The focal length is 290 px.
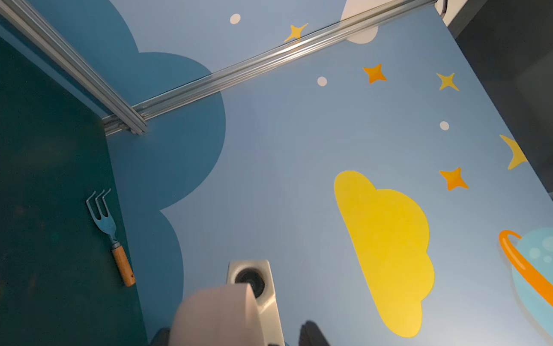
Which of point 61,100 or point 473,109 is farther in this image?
point 473,109

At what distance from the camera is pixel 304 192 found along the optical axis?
2.320 feet

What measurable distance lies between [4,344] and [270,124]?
0.615m

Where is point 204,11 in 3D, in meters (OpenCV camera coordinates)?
(-0.150, -0.303, 0.568)

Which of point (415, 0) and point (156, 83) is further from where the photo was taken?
point (415, 0)

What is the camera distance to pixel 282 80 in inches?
30.17

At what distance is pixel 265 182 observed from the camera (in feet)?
2.336

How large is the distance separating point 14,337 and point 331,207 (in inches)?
23.66

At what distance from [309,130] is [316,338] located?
2.211 feet

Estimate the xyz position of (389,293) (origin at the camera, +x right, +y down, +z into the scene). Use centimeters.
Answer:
(23.8, 24.3, 66.9)

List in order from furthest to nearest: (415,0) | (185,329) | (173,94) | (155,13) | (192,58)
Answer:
(415,0)
(173,94)
(192,58)
(155,13)
(185,329)

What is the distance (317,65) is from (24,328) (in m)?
0.758

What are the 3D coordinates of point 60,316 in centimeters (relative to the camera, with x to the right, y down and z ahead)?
(-30.8, 19.0, 36.7)

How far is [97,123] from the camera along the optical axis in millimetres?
660

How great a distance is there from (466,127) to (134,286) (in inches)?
32.93

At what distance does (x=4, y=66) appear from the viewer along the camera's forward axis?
404mm

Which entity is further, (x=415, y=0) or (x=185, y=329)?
(x=415, y=0)

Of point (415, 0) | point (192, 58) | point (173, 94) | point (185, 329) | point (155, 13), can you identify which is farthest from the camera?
point (415, 0)

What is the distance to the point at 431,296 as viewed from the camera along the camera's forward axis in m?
0.669

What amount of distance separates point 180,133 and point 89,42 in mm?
286

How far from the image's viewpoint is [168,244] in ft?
2.232

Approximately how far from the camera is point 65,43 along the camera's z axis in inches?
17.74

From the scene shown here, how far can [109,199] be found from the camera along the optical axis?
60.3 centimetres
